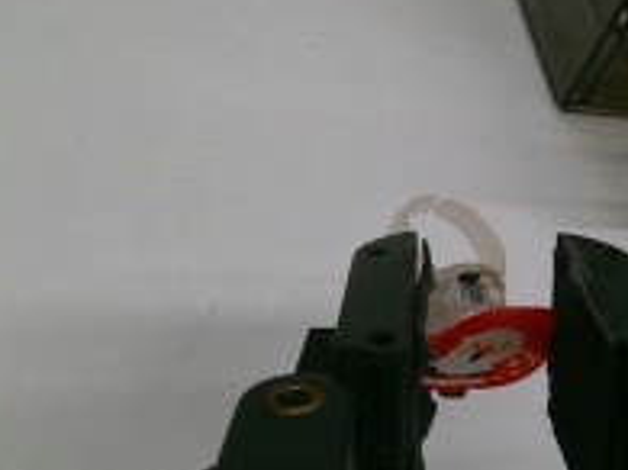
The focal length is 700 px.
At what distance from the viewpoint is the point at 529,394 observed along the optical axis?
17.2 centimetres

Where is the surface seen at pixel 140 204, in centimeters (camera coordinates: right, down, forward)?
(-4.3, -0.7, 18.9)

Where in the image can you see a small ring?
(484, 336)

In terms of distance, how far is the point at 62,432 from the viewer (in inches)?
6.01

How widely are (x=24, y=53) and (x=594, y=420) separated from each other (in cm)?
18.7

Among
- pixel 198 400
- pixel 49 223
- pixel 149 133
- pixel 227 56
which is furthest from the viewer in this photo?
pixel 227 56

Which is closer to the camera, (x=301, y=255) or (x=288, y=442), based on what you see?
(x=288, y=442)

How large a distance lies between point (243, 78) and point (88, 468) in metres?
0.121

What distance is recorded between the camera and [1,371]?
159 millimetres

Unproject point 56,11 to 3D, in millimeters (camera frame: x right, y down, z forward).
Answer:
(-72, -64, 224)

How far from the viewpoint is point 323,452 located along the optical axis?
2.57 inches

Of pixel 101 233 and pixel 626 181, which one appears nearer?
pixel 101 233

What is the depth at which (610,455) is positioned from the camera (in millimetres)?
77

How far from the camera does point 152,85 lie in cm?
21.4

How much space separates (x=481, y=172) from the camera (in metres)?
0.215

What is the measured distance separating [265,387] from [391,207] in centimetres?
13.0

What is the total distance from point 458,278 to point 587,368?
1.10 inches

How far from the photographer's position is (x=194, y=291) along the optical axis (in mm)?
176
